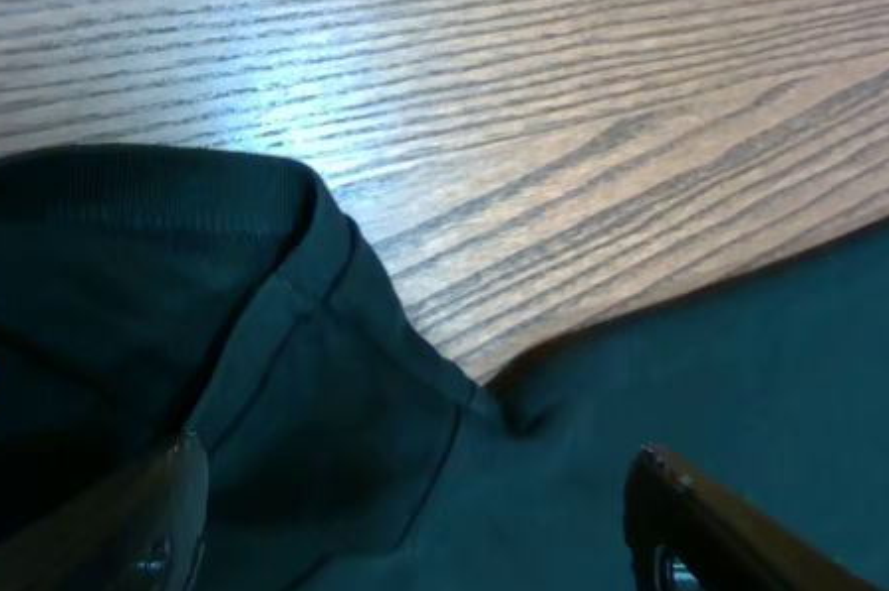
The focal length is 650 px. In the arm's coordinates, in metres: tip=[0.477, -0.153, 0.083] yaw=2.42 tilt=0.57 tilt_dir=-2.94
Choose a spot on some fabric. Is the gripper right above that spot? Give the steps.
Fabric: pixel (155, 290)
Where the gripper would land: (303, 361)
Error right in the image ≈ -0.037 m
Error up in the image ≈ 0.019 m
Image right, in the arm's axes = (cos(yaw), sin(yaw)) = (cos(2.42), sin(2.42)) = (-0.751, 0.661)
Image up, in the arm's axes = (-sin(yaw), cos(yaw)) = (-0.661, -0.751)
Move = error right · image right + error up · image up = -0.037 · (-0.751, 0.661) + 0.019 · (-0.661, -0.751) = (0.015, -0.039) m
New position = tip + move = (0.477, -0.153) + (0.015, -0.039) = (0.492, -0.192) m
Length of the move = √(0.015² + (-0.039)²) = 0.042 m
Lined up (within 0.02 m)? 0.042 ≥ 0.02, so no
